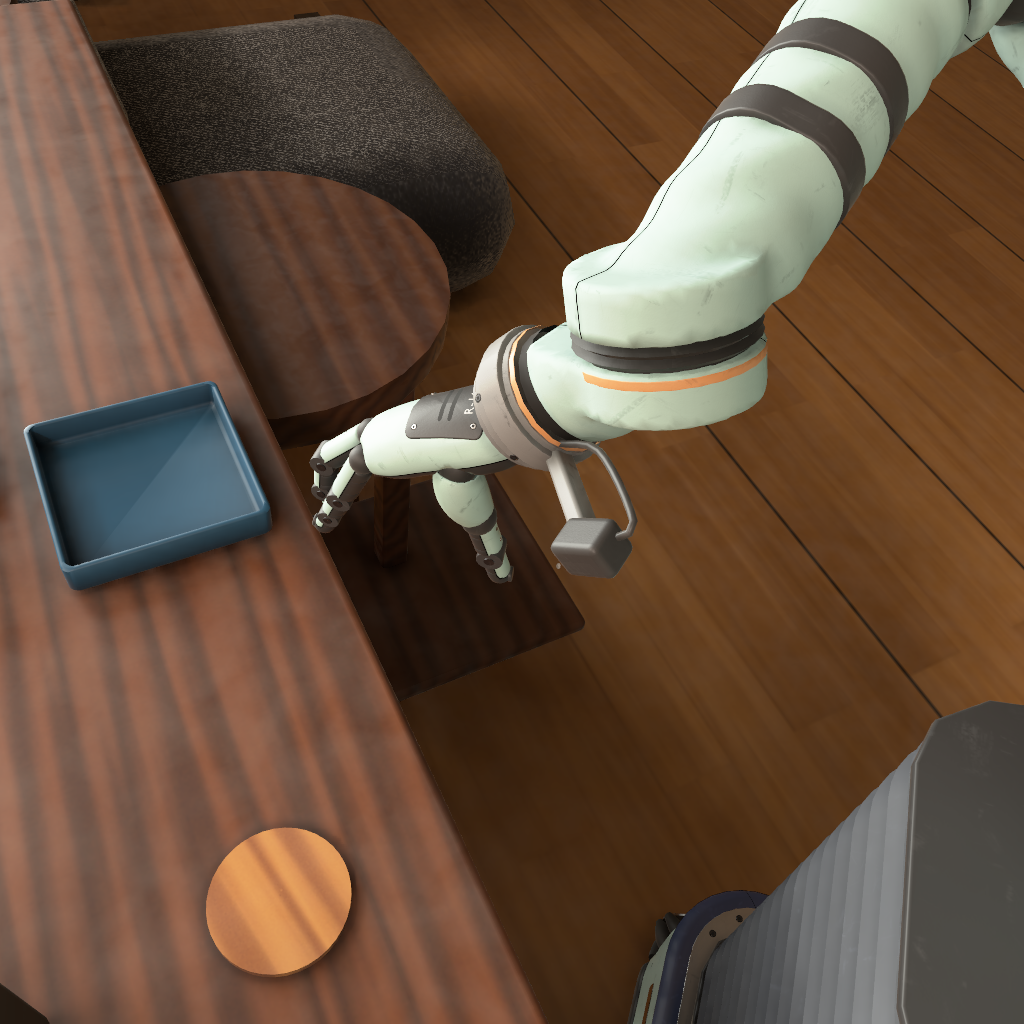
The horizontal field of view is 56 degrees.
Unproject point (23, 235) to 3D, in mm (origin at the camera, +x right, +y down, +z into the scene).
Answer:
(-501, -284, 982)

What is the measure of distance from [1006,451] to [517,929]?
148.1 cm

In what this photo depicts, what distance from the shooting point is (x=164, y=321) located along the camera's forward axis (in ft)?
3.042

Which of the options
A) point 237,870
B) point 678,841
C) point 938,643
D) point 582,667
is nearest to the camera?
point 237,870

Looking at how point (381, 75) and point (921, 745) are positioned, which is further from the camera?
point (381, 75)

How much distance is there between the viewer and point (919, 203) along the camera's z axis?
8.738 ft

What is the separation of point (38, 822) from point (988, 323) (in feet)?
7.806

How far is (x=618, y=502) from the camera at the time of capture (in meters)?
1.872

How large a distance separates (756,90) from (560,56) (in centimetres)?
286.3

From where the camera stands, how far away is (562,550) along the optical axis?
0.369 m

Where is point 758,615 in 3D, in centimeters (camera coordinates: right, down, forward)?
(44.9, 18.9, 174.4)

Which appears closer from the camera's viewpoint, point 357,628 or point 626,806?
point 357,628

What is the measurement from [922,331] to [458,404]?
2166 mm

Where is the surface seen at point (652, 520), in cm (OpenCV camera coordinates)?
(27.2, 1.6, 185.4)

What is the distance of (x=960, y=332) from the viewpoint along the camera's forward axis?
2.325 m

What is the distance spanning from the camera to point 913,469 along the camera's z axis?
2.019 m

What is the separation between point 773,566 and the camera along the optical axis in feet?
5.962

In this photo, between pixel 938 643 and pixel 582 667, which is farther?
pixel 938 643

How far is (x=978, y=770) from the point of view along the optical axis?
25.82 inches

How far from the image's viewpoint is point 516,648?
136.6cm

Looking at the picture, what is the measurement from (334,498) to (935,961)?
0.451 m

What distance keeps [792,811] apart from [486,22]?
8.491 feet

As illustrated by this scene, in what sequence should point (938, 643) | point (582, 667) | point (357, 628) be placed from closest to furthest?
point (357, 628) < point (582, 667) < point (938, 643)
